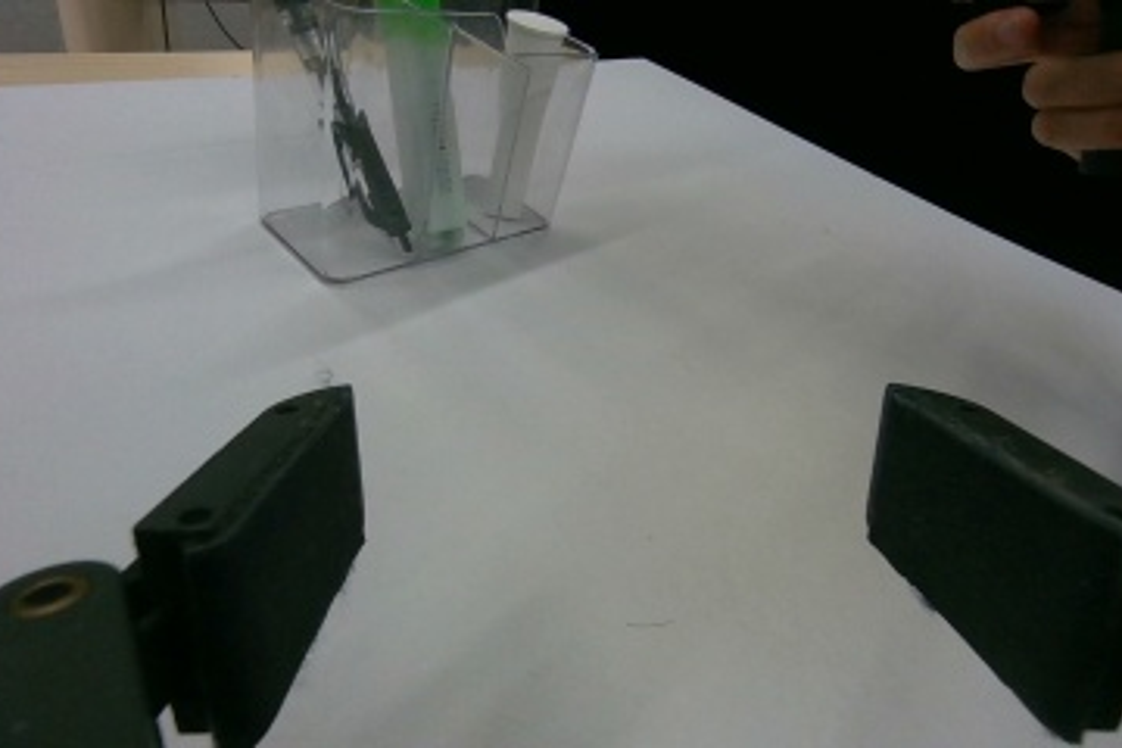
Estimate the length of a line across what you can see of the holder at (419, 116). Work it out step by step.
True size ≈ 13.2 cm
Edge pixels: (257, 141), (571, 141)
Apparent size = 571 - 257 = 314 px
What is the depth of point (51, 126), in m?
0.302
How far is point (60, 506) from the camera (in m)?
0.166
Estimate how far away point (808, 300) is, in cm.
35.3
